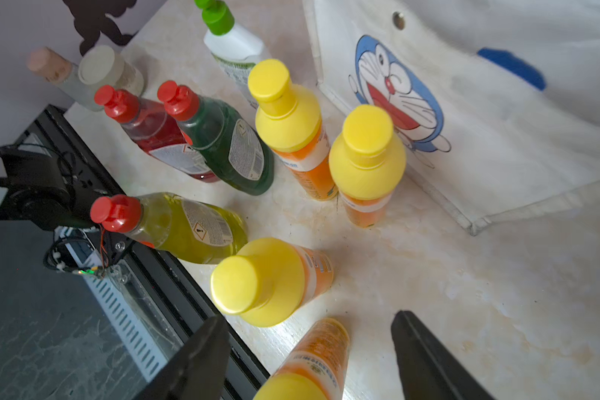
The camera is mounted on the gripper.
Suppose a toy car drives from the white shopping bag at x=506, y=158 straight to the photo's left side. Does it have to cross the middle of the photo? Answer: Yes
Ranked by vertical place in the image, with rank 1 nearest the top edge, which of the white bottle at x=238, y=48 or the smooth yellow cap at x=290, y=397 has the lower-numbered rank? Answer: The white bottle
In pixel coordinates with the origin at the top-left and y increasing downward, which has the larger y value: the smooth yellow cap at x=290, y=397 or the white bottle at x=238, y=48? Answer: The smooth yellow cap
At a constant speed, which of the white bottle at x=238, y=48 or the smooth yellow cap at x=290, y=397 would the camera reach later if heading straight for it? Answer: The white bottle
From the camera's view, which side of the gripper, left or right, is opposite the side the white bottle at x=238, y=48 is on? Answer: Right
